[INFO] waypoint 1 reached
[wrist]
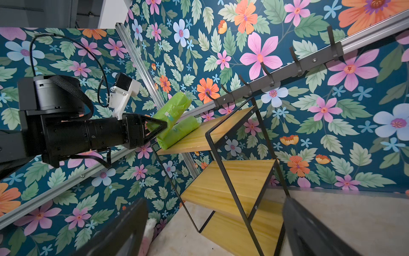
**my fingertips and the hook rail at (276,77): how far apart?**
~43.1 centimeters

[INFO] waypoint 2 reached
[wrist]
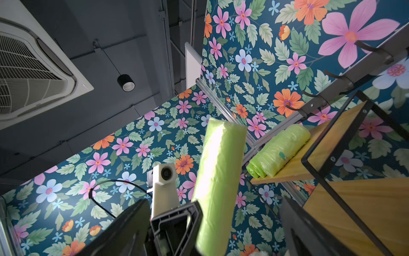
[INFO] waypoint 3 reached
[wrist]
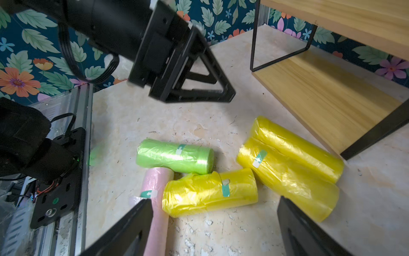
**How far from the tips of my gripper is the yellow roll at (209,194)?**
~11.5 centimeters

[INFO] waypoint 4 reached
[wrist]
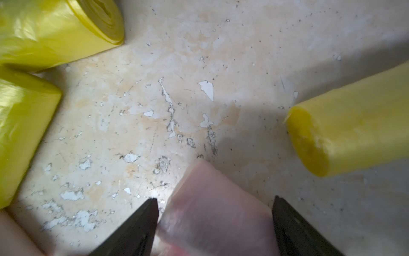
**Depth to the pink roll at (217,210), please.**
~8.5 centimeters

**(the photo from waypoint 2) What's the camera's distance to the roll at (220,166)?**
~15.0 centimeters

